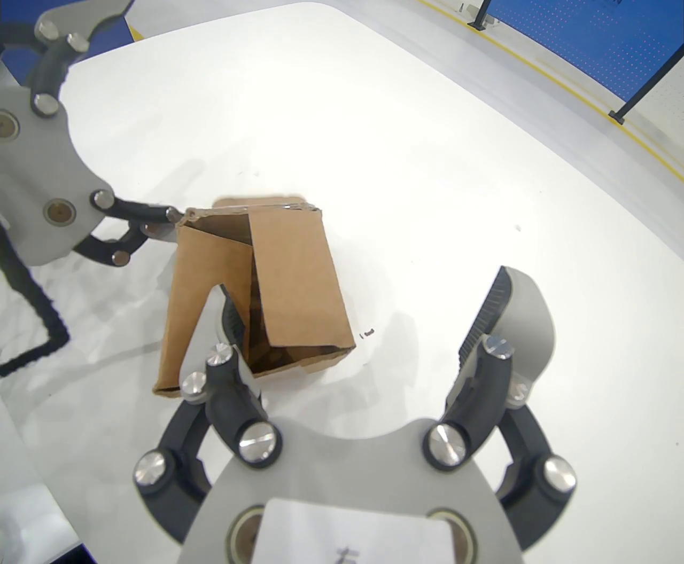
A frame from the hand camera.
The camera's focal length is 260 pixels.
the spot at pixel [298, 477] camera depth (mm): 52
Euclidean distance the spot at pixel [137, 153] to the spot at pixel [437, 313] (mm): 316
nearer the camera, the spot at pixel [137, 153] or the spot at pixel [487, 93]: spot at pixel [137, 153]
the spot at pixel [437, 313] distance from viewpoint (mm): 216
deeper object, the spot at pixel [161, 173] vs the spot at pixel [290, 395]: spot at pixel [161, 173]
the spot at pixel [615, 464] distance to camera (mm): 184
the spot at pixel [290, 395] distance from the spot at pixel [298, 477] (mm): 128
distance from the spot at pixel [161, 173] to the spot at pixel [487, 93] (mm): 2203
